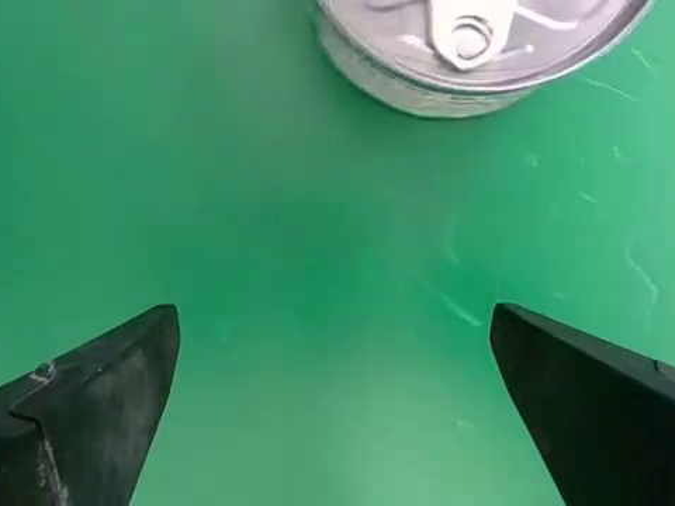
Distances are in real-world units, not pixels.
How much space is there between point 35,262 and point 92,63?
0.067 metres

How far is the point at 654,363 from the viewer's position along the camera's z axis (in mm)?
78

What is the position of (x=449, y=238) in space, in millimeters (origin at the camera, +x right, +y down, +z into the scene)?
(35, -5, 146)

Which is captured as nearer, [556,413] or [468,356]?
[556,413]

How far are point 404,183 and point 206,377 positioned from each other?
0.293 feet

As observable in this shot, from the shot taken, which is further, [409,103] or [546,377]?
[409,103]

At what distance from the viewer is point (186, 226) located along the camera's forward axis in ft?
0.472

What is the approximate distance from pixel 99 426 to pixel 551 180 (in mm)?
138

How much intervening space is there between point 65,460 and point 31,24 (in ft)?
0.470

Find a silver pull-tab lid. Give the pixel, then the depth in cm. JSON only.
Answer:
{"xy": [474, 41], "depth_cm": 10.8}

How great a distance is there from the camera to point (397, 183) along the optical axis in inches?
5.68

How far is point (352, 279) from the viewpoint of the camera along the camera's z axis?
146 millimetres

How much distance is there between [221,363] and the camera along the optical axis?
0.480 feet

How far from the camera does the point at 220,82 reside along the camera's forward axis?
0.142 m

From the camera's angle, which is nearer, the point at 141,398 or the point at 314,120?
the point at 141,398

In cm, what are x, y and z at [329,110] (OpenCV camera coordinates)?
(-0.3, -4.5, 14.3)

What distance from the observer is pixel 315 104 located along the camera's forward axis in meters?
0.143

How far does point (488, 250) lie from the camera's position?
0.480 ft
